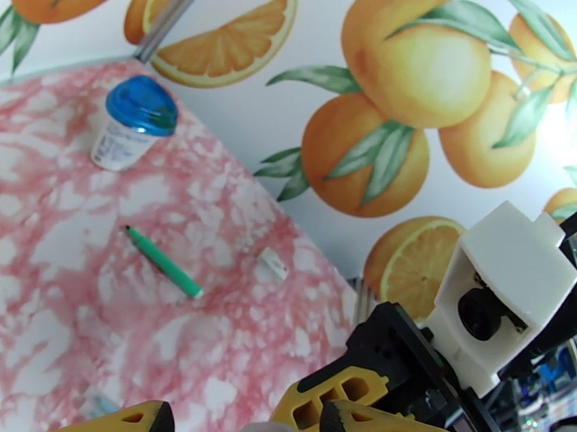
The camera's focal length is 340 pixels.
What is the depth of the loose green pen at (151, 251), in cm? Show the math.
True span ~ 11.9 cm
Opposite edges: (125, 227), (198, 295)
Span in pixels = sqrt((198 - 125)**2 + (295 - 227)**2) = 100 px
Depth = focal length * true span / span in pixels = 340 * 11.9 / 100 = 40.5 cm
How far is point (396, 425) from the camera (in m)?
0.07
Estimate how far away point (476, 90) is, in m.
0.47
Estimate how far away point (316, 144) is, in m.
0.66
